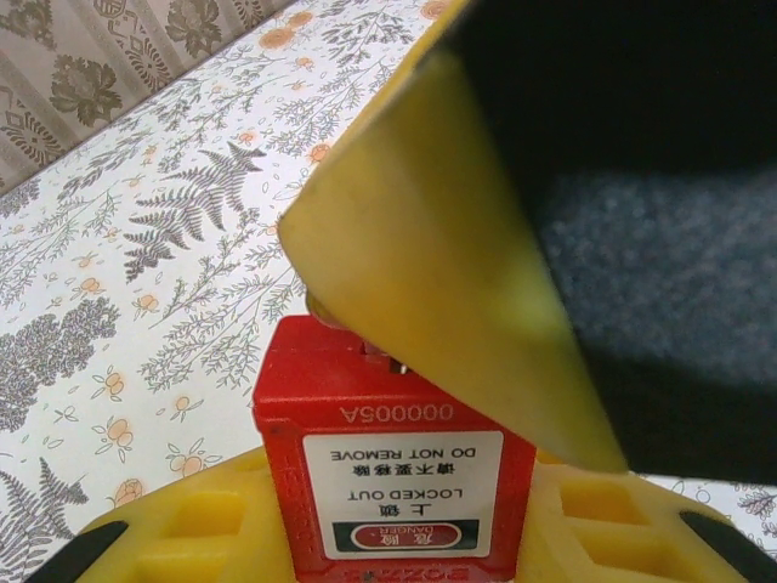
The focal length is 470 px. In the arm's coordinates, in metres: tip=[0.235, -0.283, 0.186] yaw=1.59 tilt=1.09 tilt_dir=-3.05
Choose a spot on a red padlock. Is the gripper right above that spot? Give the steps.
Red padlock: pixel (395, 462)
Spot straight below the gripper: (401, 465)
Offset right in the image: about 0.004 m
Offset up in the image: about -0.008 m
Image right, in the arm's axes = (cos(yaw), sin(yaw)) = (cos(1.59), sin(1.59)) = (-0.019, 1.000)
Image up, in the arm's axes = (-sin(yaw), cos(yaw)) = (-1.000, -0.019)
Move = offset right * image right + offset up * image up = 0.004 * (-0.019, 1.000) + (-0.008) * (-1.000, -0.019) = (0.008, 0.004) m
Target = tip + move = (0.235, -0.283) + (0.008, 0.004) = (0.243, -0.279) m
Distance to move = sqrt(0.008^2 + 0.004^2) = 0.009 m
Lined up (within 0.02 m)? 0.009 < 0.02, so yes
